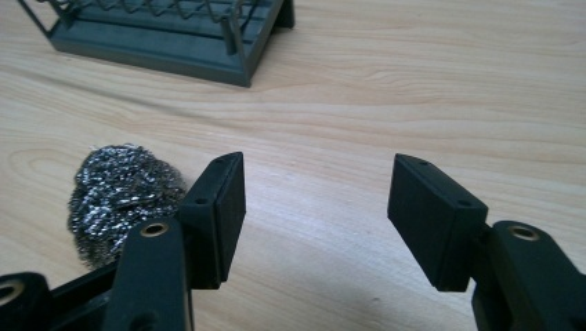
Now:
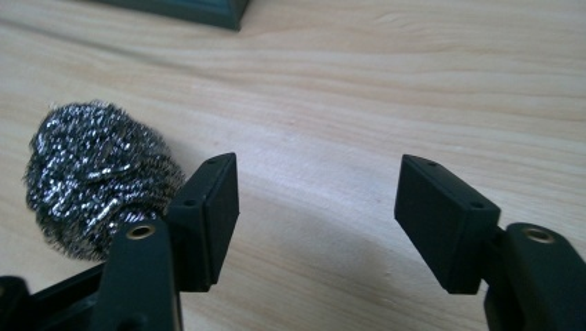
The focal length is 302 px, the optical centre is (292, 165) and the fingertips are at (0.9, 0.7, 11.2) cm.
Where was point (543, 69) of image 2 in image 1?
[515, 118]
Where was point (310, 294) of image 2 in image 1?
[305, 316]
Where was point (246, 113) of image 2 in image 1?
[253, 156]
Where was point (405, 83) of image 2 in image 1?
[393, 130]
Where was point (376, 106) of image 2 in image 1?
[367, 150]
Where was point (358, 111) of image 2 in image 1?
[351, 153]
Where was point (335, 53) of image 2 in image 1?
[332, 105]
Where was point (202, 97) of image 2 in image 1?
[216, 142]
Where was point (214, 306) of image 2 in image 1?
[217, 327]
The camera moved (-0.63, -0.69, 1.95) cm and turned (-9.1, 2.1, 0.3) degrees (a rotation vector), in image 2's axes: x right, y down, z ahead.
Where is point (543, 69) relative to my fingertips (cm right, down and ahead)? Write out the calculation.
Match in image 1: (515, 118)
Lens distortion: small
Corrected for the turn = (515, 118) rotated by (9.1, -2.1, -0.3) degrees = (506, 68)
Disparity in x = 506 - 543 = -37 px
Pixels from centre = 506 - 292 = 214 px
Depth = (focal length · move right - pixels from centre · move ahead) / disparity = (302 · (-0.63) - 214 · 1.95) / (-37) = (-190.26 - 417.3) / (-37) = -607.56 / (-37) = 16.4 cm
Right of the camera ≈ 13.8 cm
Down from the camera ≈ -5.3 cm
From the fingertips = (right, down, depth) - fingertips = (13.8, -5.3, 16.4) - (0.9, 0.7, 11.2) = (12.9, -6.0, 5.2) cm
Between the fingers? no
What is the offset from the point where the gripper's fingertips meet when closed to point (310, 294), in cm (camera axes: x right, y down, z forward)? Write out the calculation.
Match in image 1: (305, 316)
Lens distortion: small
Corrected for the turn = (305, 316) rotated by (9.1, -2.1, -0.3) degrees = (294, 260)
Disparity in y = 260 - 294 = -34 px
Pixels from centre = 260 - 165 = 95 px
Depth = (focal length · move down - pixels from centre · move ahead) / disparity = (302 · (-0.69) - 95 · 1.95) / (-34) = (-208.38 - 185.25) / (-34) = -393.63 / (-34) = 11.6 cm
Right of the camera = (x - centre x) · depth / focal length = (310 - 292) · 11.6 / 302 = 0.7 cm
Down from the camera = (y - centre y) · depth / focal length = (294 - 165) · 11.6 / 302 = 5.0 cm
From the fingertips = (right, down, depth) - fingertips = (0.7, 5.0, 11.6) - (0.9, 0.7, 11.2) = (-0.2, 4.3, 0.4) cm
Between the fingers? no
